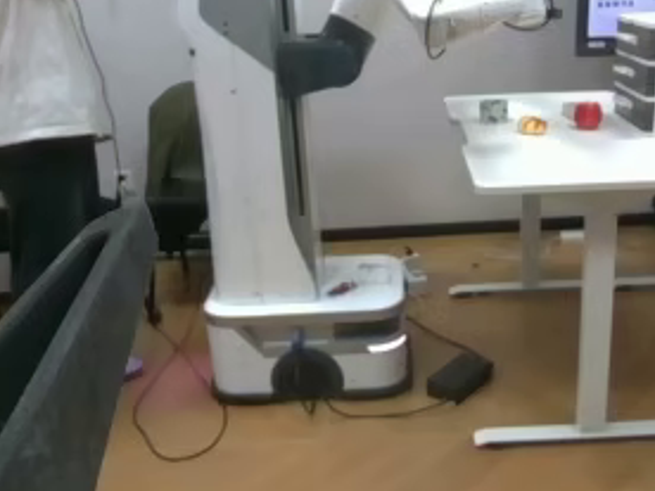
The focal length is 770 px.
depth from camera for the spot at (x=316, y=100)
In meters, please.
3.31 m.
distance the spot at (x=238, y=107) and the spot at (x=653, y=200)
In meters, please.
2.16 m.
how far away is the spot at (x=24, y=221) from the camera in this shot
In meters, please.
2.00 m.
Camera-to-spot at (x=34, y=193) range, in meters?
1.99 m.
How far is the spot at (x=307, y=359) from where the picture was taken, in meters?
2.13 m.
